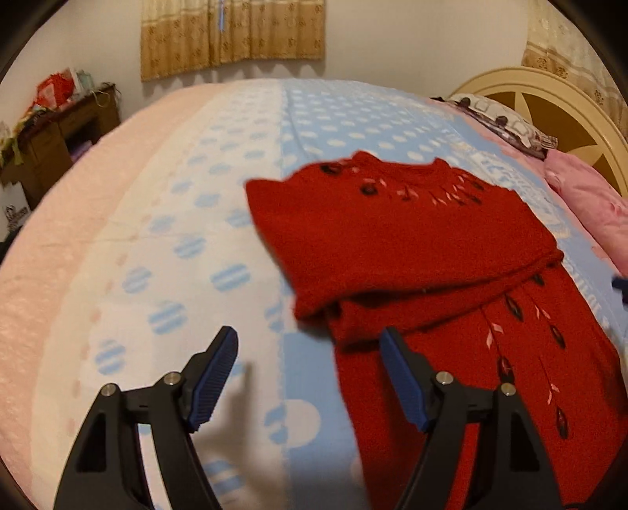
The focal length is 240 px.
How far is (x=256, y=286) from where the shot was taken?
0.507ft

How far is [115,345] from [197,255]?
0.092 metres

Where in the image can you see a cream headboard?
(550, 102)

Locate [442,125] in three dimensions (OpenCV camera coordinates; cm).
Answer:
(35.2, -37.1, 47.8)

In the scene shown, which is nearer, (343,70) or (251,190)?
(251,190)

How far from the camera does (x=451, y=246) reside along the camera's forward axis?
0.165 metres

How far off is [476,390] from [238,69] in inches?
77.90

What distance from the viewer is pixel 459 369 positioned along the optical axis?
0.110 metres

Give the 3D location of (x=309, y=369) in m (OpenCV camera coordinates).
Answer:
(0.001, 0.055, 0.119)

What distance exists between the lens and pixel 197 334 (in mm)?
128

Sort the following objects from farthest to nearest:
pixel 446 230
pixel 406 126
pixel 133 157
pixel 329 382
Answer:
pixel 406 126 > pixel 133 157 > pixel 446 230 > pixel 329 382

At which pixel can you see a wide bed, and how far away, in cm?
(165,219), 19.3 cm

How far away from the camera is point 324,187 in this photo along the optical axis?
0.220m

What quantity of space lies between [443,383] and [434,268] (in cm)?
9.4

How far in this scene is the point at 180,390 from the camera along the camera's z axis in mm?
65

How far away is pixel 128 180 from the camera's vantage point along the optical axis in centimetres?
23.5

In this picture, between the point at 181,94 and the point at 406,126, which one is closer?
the point at 406,126

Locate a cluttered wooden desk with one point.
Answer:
(59,136)

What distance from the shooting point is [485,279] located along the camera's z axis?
0.143 meters

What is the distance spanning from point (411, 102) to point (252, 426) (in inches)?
36.09
